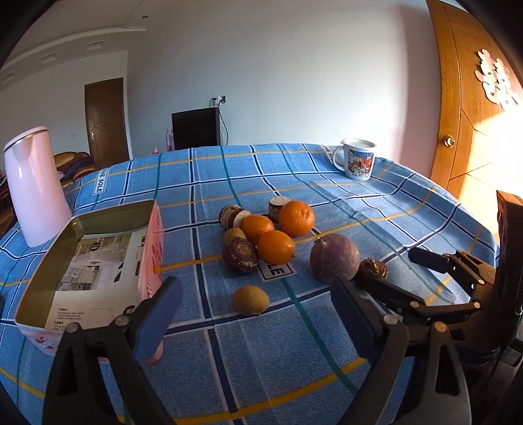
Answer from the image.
**Does the small yellow-brown fruit at (251, 300) stretch wider than 7 centimetres? True or false?**
false

**Which is the far one, the printed enamel mug or the small yellow-brown fruit at (251, 300)? Answer in a sentence.**
The printed enamel mug sits farther back.

**For my depth test, please say which of the open pink tin box and the blue checked tablecloth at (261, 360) is the farther object. Tell me briefly.**
The open pink tin box.

**From the blue checked tablecloth, how far is the printed enamel mug at (358, 159)? In centimetres, please. Tell me briefly.**
Approximately 48.2 centimetres.

**What is the distance between the open pink tin box at (98, 262) and the purple round fruit at (333, 257), measured point to point? In centimetres, please. Answer in a sentence.**
It comes to 27.3 centimetres.

